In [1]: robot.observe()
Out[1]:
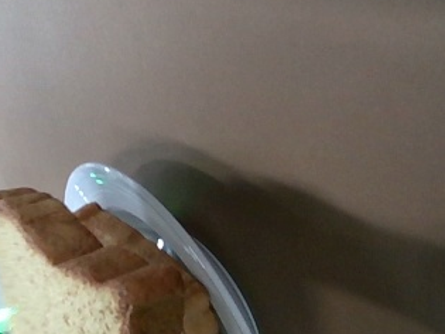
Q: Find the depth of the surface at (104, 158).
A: 37.1 cm
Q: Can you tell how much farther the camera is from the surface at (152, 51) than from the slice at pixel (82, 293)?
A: 10.4 cm
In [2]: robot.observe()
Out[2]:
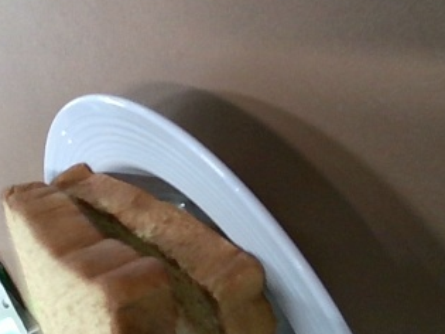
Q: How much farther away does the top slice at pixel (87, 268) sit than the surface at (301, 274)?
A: 2.6 cm
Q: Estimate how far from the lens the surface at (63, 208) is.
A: 20.9 cm
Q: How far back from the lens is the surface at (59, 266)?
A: 18.3 cm
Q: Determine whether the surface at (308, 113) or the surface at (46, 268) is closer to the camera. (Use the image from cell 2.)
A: The surface at (308, 113)
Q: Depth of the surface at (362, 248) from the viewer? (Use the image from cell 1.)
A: 20.6 cm
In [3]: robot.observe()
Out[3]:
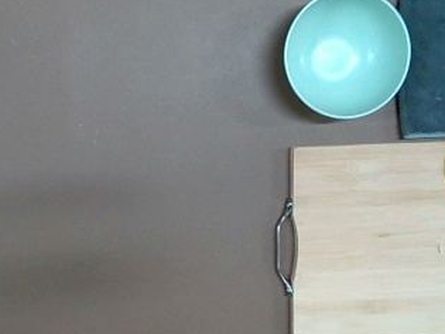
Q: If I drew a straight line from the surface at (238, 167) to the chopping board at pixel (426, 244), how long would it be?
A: 23.9 cm
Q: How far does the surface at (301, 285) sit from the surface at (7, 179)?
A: 36.4 cm
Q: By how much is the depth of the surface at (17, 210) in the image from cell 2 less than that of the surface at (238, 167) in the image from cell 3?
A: 42.0 cm
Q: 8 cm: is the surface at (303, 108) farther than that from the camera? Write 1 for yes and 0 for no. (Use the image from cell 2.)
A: 1
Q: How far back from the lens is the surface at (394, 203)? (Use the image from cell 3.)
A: 65.4 cm
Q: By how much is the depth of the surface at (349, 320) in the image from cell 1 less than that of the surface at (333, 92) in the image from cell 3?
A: 39.6 cm
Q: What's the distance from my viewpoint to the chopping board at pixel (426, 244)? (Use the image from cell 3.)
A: 66.4 cm
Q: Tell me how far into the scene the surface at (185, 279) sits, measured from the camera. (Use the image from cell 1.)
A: 25.3 cm
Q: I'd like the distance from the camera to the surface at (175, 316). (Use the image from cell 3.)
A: 64.7 cm
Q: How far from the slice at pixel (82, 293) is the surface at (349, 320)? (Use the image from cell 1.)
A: 11.6 cm
